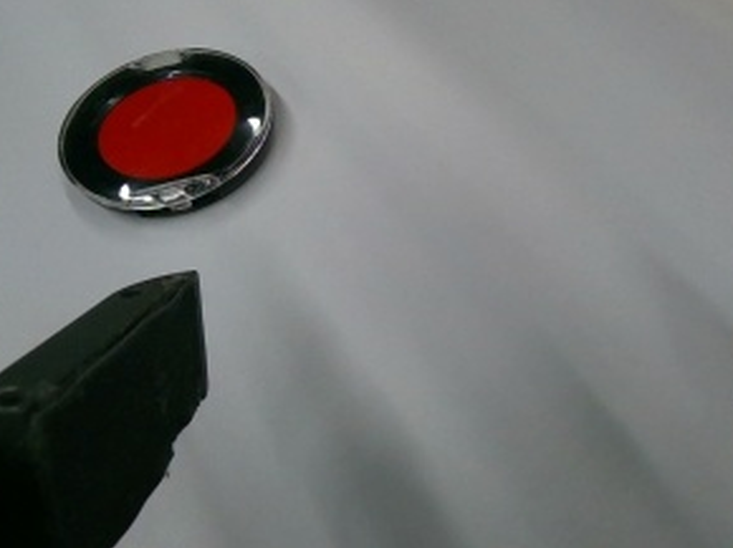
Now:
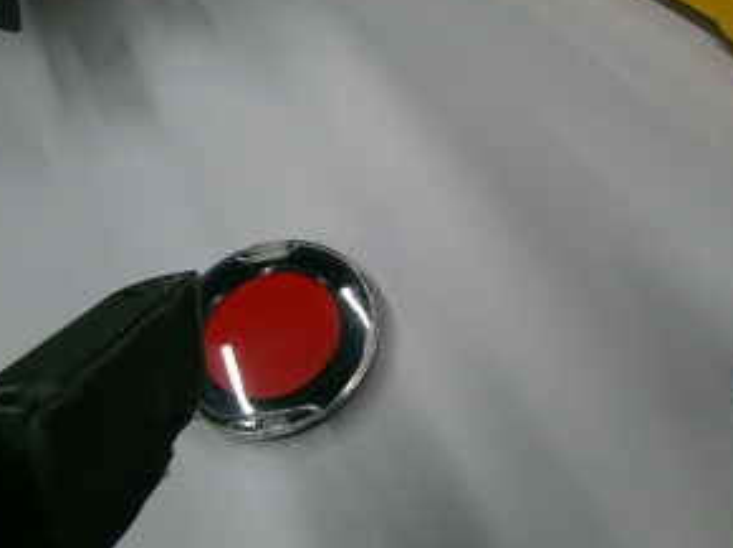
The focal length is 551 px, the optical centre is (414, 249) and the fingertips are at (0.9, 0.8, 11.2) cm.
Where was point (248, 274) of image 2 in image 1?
[144, 80]
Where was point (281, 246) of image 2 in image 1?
[175, 54]
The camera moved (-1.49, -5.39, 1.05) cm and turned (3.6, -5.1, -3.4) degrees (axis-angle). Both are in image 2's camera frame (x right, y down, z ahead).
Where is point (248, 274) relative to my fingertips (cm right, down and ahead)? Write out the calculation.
Match in image 1: (144, 80)
Lens distortion: small
Corrected for the turn = (144, 80) rotated by (-3.6, 5.1, 3.4) degrees = (215, 109)
Disparity in y = 109 - 274 = -165 px
Pixels from centre = 109 - 249 = -140 px
Depth = (focal length · move down - pixels from centre · move ahead) / disparity = (551 · (-5.39) - (-140) · 1.05) / (-165) = (-2969.89 - (-147)) / (-165) = -2822.89 / (-165) = 17.1 cm
Right of the camera = (x - centre x) · depth / focal length = (248 - 414) · 17.1 / 551 = -5.2 cm
Down from the camera = (y - centre y) · depth / focal length = (274 - 249) · 17.1 / 551 = 0.8 cm
From the fingertips = (right, down, depth) - fingertips = (-5.2, 0.8, 17.1) - (0.9, 0.8, 11.2) = (-6.1, 0.0, 5.9) cm
Between the fingers? no
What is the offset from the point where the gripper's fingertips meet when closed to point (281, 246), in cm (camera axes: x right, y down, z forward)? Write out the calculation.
Match in image 1: (175, 54)
Lens distortion: small
Corrected for the turn = (175, 54) rotated by (-3.6, 5.1, 3.4) degrees = (246, 86)
Disparity in y = 86 - 246 = -160 px
Pixels from centre = 86 - 249 = -163 px
Depth = (focal length · move down - pixels from centre · move ahead) / disparity = (551 · (-5.39) - (-163) · 1.05) / (-160) = (-2969.89 - (-171.15)) / (-160) = -2798.74 / (-160) = 17.5 cm
Right of the camera = (x - centre x) · depth / focal length = (281 - 414) · 17.5 / 551 = -4.2 cm
Down from the camera = (y - centre y) · depth / focal length = (246 - 249) · 17.5 / 551 = -0.1 cm
From the fingertips = (right, down, depth) - fingertips = (-4.2, -0.1, 17.5) - (0.9, 0.8, 11.2) = (-5.1, -0.9, 6.3) cm
Between the fingers? no
